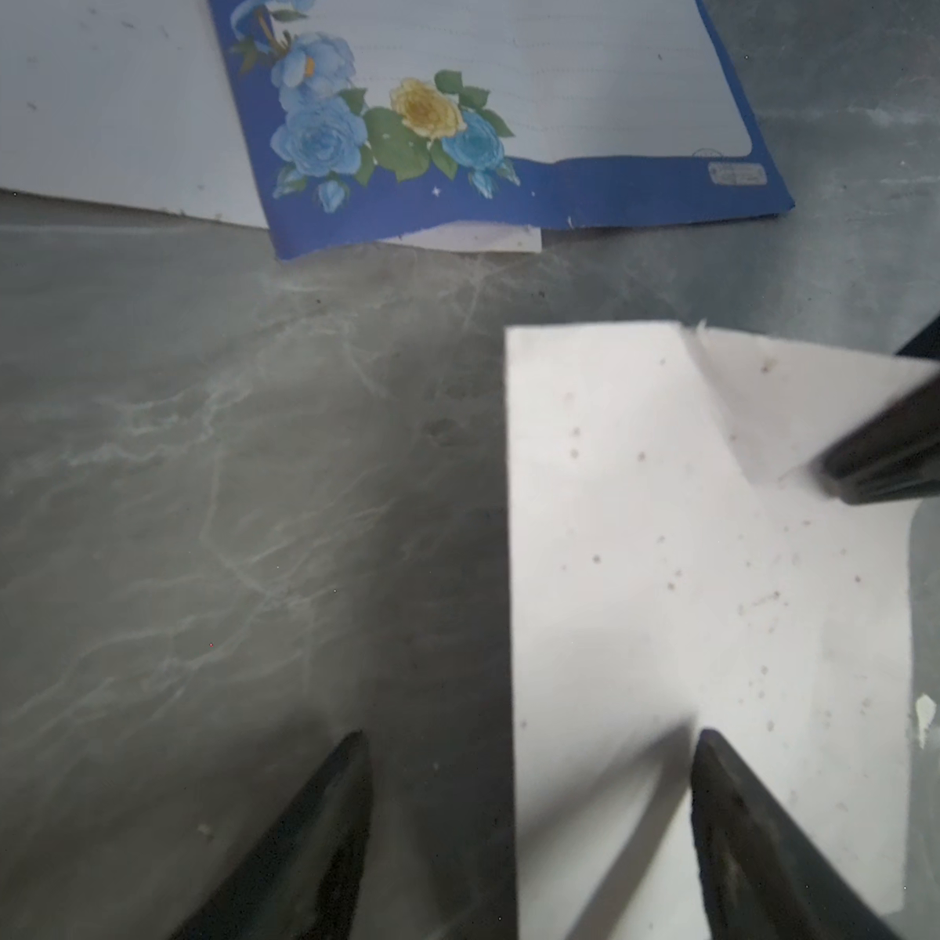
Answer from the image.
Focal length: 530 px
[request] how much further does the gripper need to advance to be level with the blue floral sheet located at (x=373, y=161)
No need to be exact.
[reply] about 9cm
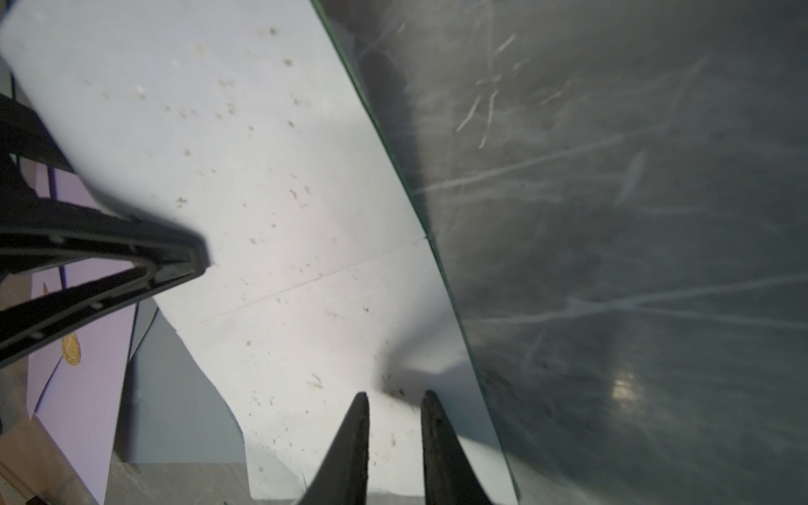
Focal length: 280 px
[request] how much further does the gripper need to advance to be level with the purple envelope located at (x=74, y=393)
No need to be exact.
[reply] about 7cm
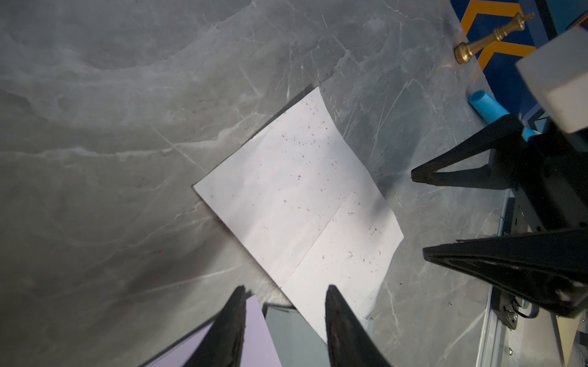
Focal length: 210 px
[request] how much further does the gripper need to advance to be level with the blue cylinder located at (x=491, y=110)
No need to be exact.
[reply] about 27cm
